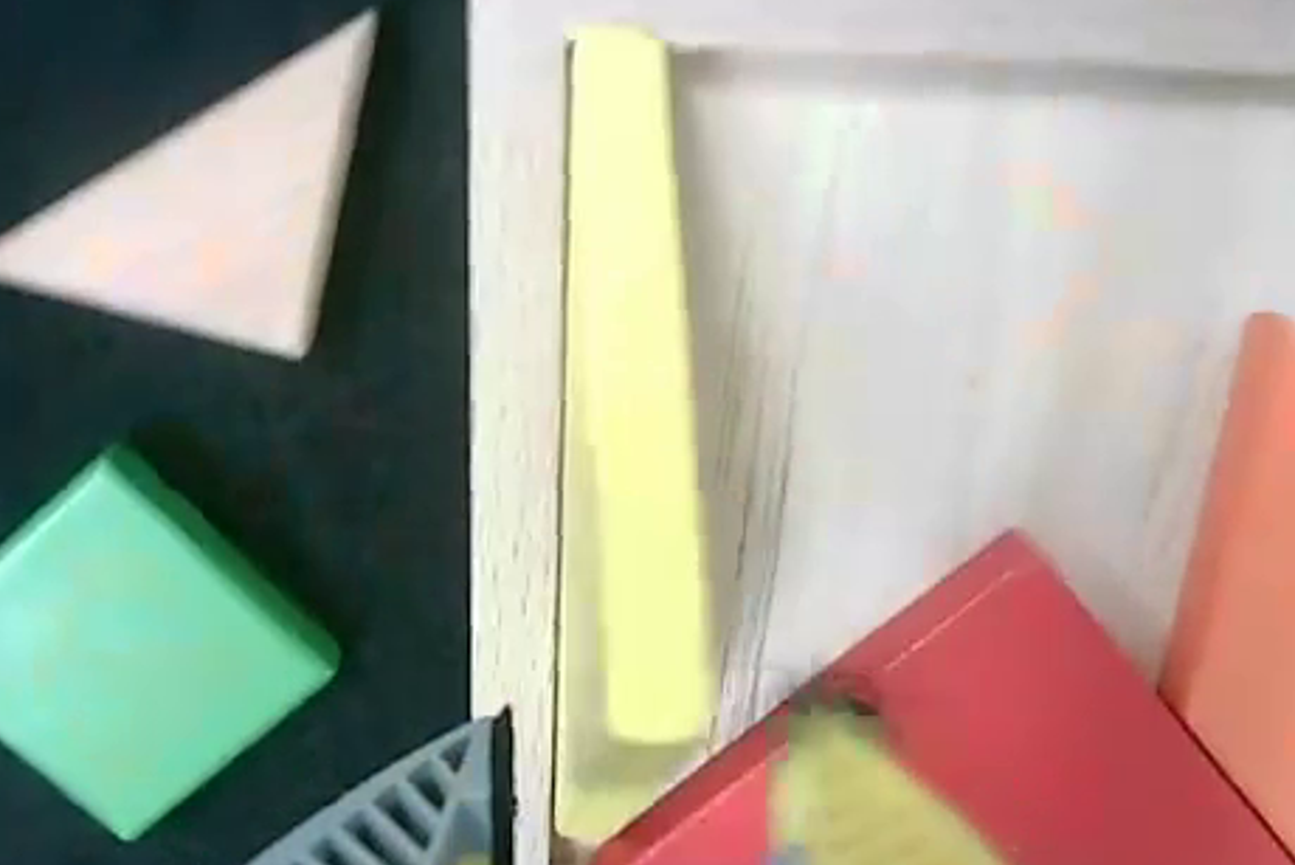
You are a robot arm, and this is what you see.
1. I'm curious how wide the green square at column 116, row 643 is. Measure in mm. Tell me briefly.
I'd say 35 mm.
